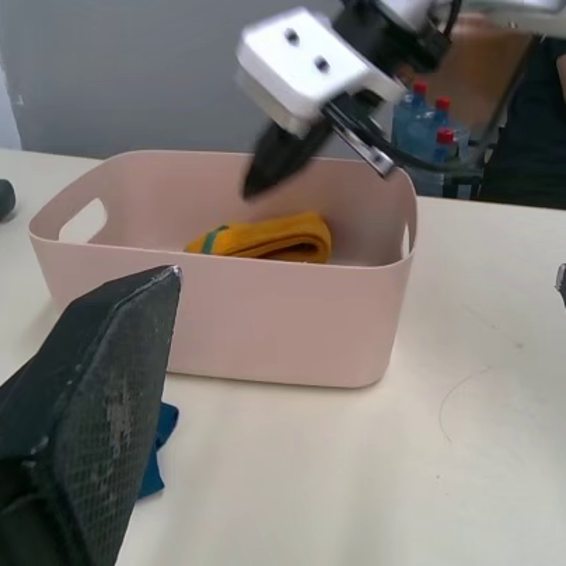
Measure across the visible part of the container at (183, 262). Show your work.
Physical span ≈ 20.6 cm
Edge pixels: (36, 252), (407, 278)
Span in the image = √((407 − 36)² + (278 − 252)²) = 372 px
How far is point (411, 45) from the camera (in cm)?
29.1
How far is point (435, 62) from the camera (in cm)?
29.7
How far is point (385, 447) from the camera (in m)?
0.304
